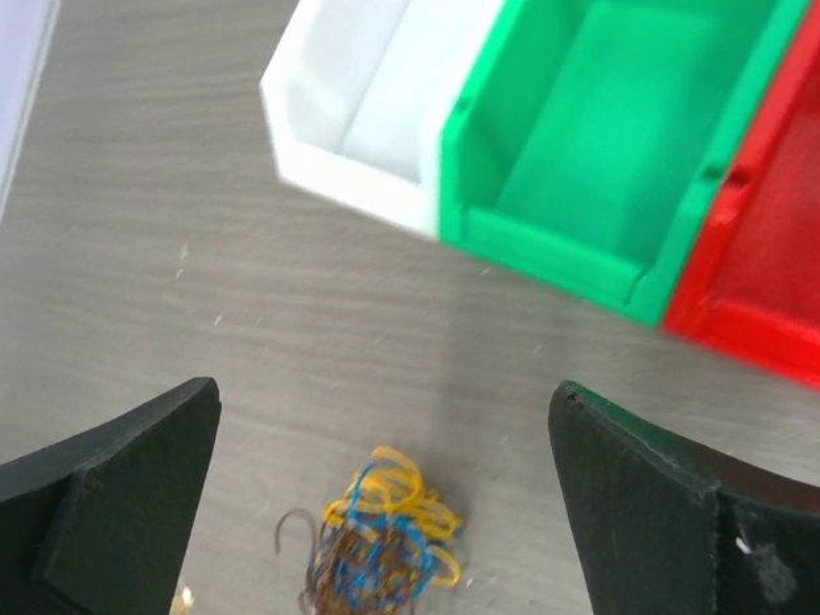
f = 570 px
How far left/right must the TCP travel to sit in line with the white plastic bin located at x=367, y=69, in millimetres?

Left by 11 millimetres.

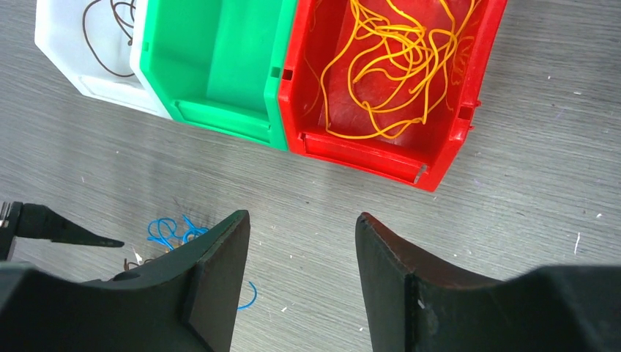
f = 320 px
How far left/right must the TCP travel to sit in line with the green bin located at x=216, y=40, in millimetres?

Left by 84 millimetres.

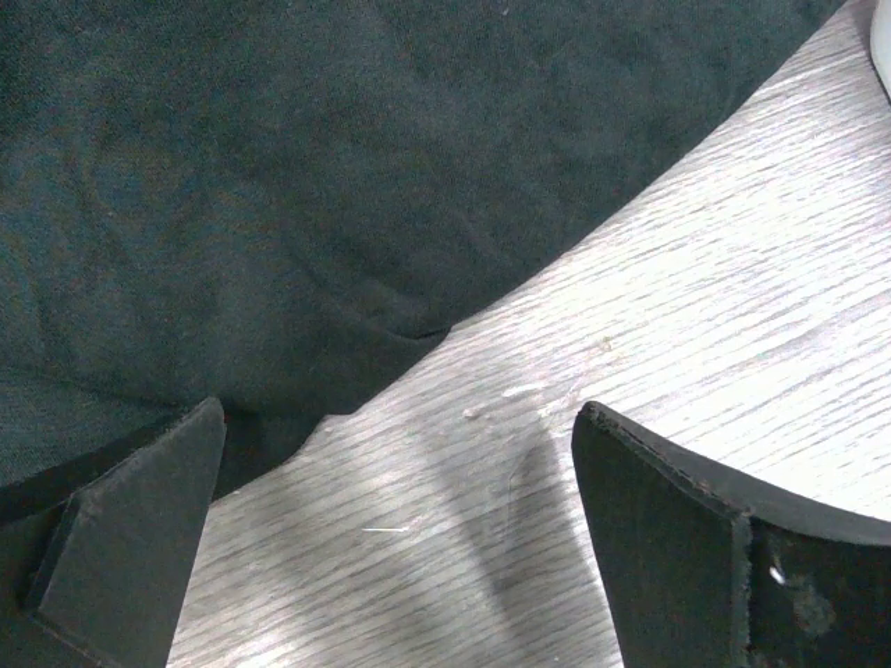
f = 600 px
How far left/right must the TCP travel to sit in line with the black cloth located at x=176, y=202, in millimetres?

Left by 45 millimetres.

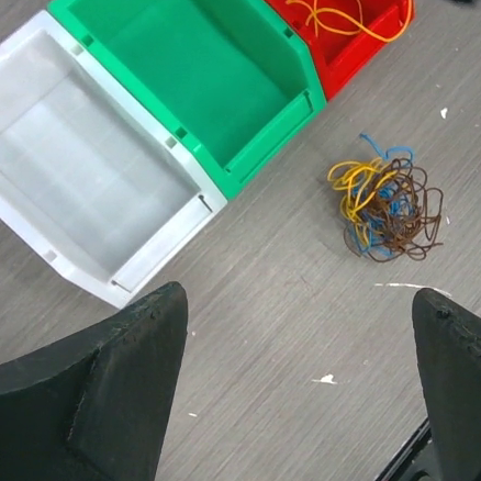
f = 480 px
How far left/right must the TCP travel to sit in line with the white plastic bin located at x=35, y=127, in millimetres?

Left by 219 millimetres.

